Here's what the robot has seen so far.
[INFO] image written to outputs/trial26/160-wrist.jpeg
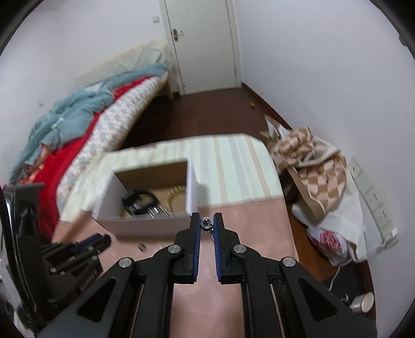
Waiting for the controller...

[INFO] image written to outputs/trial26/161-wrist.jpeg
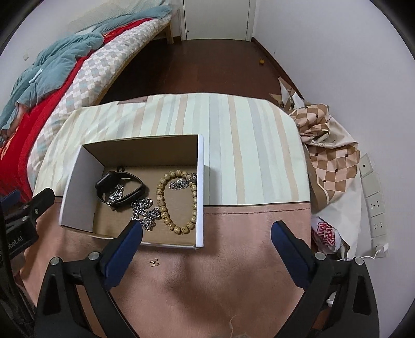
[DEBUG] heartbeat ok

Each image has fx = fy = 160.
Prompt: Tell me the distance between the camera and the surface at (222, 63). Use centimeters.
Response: 117.6

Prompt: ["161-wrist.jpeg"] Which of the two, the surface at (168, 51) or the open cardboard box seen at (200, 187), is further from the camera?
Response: surface at (168, 51)

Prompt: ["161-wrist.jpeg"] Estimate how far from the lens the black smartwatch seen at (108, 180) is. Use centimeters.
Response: 19.9

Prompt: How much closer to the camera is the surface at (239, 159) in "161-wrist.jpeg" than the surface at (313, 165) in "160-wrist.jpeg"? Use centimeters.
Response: 36.6

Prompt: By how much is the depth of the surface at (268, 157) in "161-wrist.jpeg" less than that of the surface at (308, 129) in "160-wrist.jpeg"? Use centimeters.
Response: 39.3

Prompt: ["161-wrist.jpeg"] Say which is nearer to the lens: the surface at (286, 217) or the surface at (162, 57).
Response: surface at (286, 217)

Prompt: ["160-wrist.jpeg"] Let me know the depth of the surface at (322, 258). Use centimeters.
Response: 51.0

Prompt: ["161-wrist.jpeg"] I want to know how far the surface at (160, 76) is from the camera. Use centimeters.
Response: 109.0

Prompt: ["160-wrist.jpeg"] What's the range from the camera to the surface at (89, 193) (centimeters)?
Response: 35.9

